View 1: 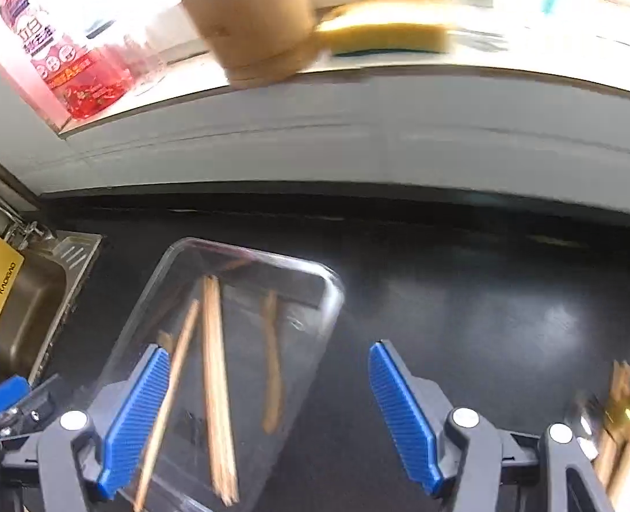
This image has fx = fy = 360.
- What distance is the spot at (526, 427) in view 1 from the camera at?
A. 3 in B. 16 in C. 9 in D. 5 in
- C
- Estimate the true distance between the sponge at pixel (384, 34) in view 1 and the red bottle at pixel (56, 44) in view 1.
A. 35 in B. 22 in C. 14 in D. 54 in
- C
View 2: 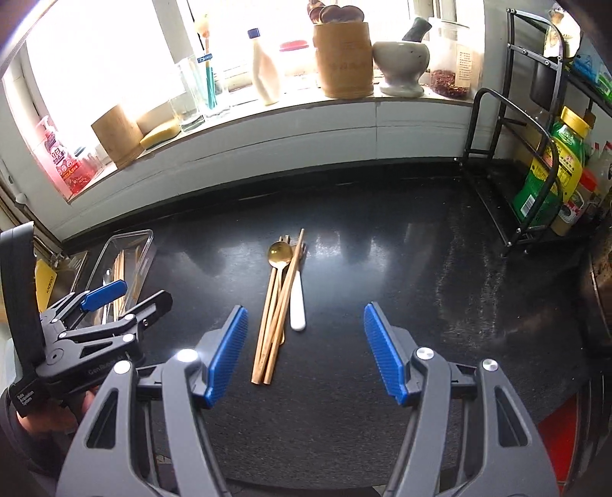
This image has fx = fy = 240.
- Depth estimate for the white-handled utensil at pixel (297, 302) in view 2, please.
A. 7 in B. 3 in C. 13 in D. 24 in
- C
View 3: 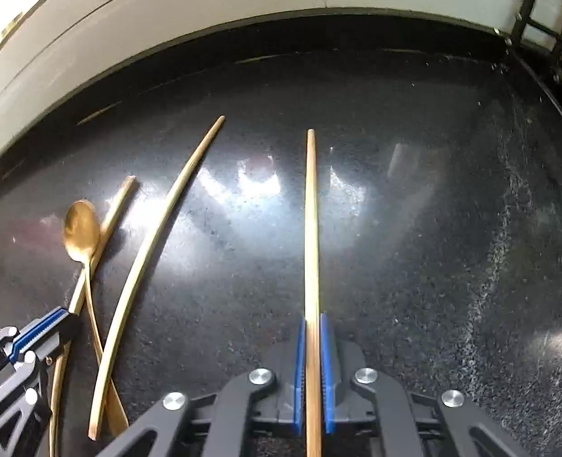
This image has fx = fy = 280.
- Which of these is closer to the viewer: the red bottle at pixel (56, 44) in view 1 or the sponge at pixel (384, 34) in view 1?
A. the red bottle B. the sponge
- B
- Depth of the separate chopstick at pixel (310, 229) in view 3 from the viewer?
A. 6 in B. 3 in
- A
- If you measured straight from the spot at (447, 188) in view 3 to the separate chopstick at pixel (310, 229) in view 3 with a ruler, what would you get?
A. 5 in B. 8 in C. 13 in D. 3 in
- D
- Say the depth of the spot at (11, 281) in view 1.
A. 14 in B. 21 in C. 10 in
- B
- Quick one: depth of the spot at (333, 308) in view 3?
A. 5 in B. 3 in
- A
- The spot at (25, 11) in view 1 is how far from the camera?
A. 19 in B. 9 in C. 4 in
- B
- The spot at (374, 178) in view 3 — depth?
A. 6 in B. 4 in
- A
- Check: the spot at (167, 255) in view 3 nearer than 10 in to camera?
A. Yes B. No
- A
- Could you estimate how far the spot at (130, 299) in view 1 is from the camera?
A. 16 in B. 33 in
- A
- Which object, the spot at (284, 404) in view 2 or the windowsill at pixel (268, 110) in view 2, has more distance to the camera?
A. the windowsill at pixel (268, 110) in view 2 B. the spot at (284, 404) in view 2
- A
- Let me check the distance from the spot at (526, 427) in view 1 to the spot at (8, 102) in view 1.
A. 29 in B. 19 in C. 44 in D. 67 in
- A
